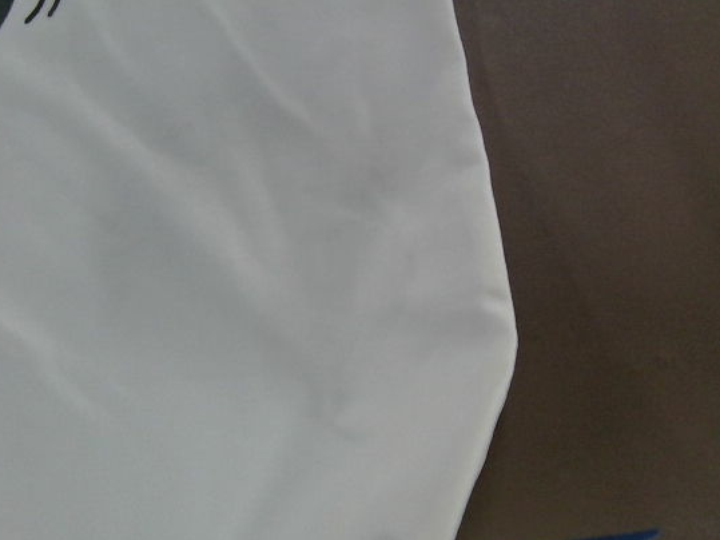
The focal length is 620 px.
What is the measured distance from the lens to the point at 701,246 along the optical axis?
19.8 cm

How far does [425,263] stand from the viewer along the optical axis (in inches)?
8.35

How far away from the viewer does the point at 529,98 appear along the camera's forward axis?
21.1 cm

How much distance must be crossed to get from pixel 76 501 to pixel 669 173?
242 millimetres

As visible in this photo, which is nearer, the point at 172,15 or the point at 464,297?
the point at 464,297

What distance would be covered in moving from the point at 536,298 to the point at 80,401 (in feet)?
0.563

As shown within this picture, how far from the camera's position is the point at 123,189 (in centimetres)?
23.5

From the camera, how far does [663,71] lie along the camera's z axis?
0.666 feet

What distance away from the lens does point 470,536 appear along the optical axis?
0.680 ft

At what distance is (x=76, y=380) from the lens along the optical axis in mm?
235

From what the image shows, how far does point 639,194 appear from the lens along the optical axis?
0.664ft

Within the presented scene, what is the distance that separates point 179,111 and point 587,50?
0.481 ft

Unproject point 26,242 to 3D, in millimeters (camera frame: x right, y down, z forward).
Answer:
(-130, -11, 242)

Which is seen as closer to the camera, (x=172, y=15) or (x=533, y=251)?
(x=533, y=251)

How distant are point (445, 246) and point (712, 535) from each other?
12.5cm

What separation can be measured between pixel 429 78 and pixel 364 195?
0.154ft

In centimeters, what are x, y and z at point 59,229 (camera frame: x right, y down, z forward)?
(-11.6, -1.6, 23.9)

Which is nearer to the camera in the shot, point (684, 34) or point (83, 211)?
point (684, 34)

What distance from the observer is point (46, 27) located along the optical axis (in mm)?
244

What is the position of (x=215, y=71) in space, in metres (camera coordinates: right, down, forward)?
(-0.053, -0.073, 0.229)

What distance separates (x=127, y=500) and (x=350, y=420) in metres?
0.091
